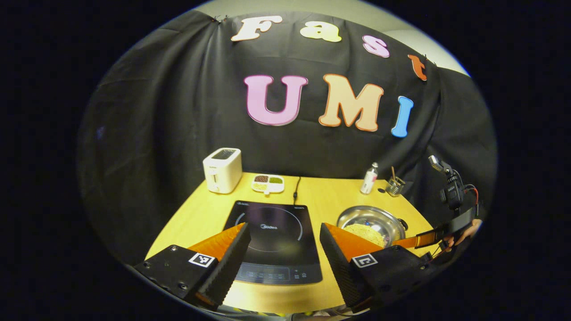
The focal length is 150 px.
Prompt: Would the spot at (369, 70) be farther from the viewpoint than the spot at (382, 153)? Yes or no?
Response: No.

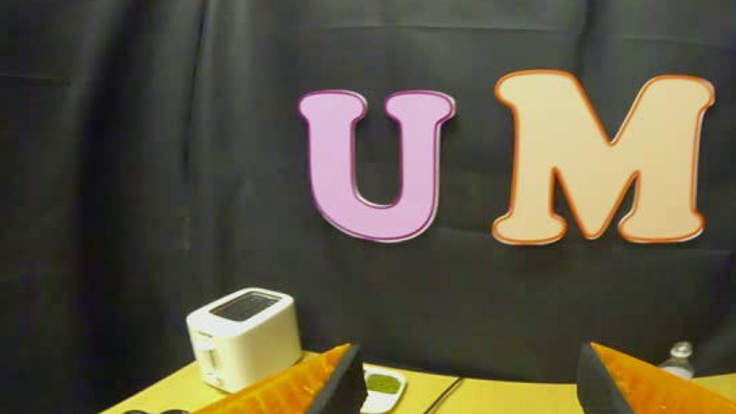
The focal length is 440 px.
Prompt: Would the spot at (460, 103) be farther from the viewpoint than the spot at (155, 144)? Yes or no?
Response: No.

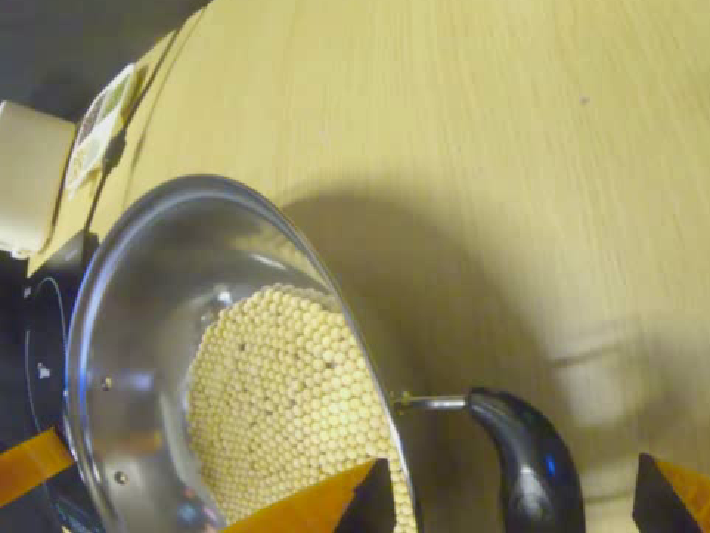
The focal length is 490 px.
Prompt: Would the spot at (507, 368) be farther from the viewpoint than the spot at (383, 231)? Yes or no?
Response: No.

